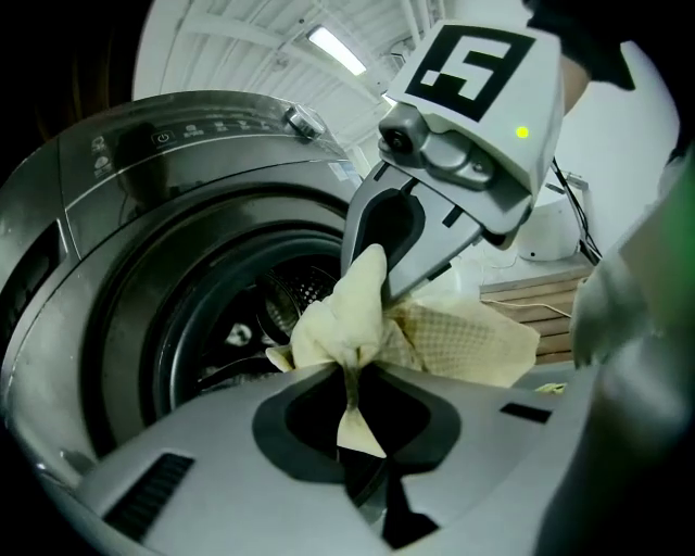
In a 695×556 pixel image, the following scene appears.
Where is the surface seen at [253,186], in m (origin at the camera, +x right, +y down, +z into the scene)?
(-0.081, -0.080, 0.118)

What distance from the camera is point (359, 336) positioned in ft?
0.322

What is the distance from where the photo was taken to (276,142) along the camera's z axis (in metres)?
0.140

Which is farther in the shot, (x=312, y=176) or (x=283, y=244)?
(x=312, y=176)

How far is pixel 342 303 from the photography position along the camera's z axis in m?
0.108

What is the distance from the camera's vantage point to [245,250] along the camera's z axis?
0.115 m

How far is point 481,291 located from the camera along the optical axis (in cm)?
89.0

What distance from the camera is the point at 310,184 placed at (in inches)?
6.66

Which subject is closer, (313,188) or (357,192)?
(357,192)

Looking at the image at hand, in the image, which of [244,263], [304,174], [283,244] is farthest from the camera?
[304,174]

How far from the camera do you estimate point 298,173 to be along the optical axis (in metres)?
0.159

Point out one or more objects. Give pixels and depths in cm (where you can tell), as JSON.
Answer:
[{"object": "drum", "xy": [255, 321]}, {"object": "cloth", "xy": [375, 315], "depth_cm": 10.4}]

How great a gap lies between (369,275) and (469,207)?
73 millimetres

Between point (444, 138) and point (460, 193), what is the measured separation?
0.097ft

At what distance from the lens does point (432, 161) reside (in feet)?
0.218

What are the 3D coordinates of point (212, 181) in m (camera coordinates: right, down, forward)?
(-0.102, -0.073, 0.091)

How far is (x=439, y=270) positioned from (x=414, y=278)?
0.047ft

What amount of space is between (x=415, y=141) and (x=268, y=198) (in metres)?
0.127
